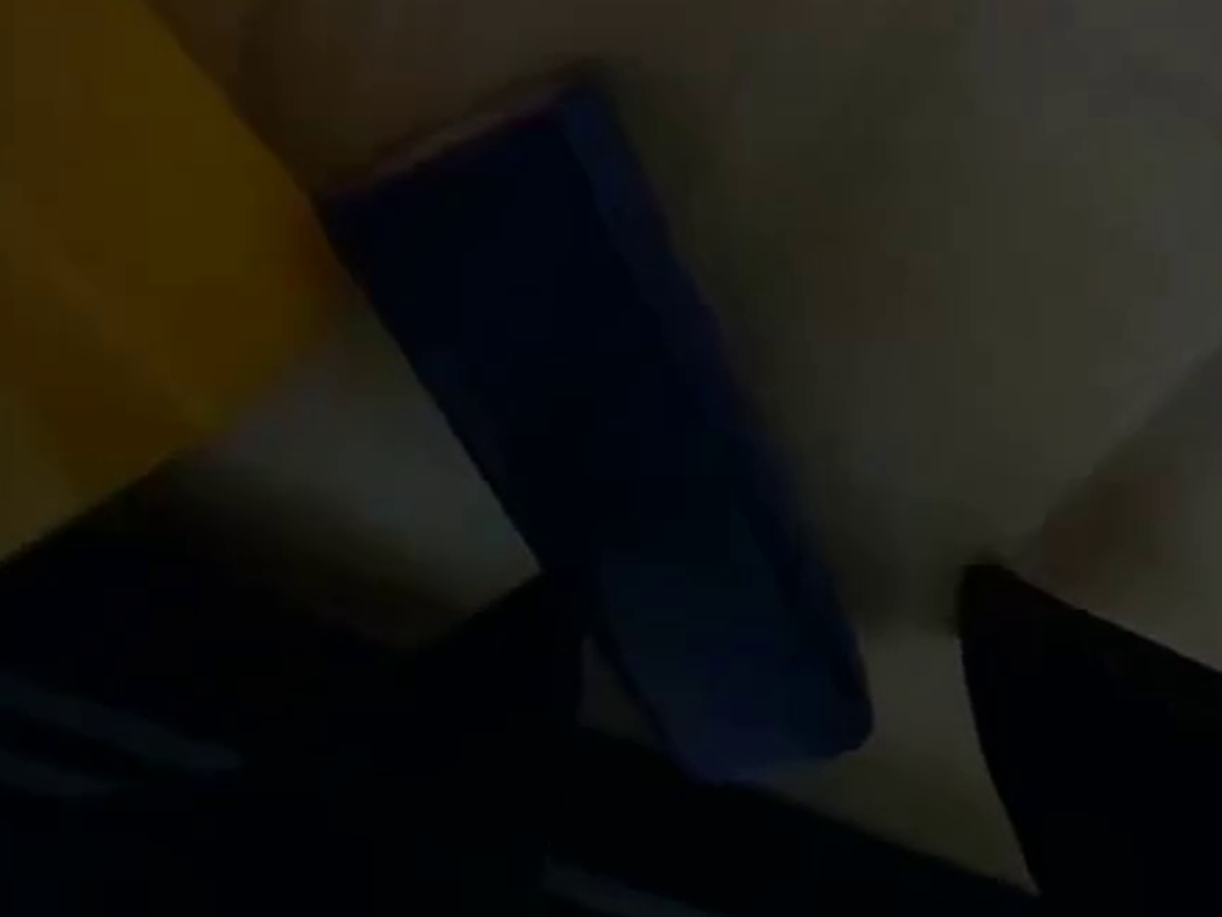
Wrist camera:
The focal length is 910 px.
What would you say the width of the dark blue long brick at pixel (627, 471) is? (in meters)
0.024

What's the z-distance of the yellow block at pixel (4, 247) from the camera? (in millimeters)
55

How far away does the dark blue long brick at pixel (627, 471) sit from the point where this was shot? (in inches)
3.2

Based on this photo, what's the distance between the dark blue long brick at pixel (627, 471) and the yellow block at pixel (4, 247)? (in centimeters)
4.7

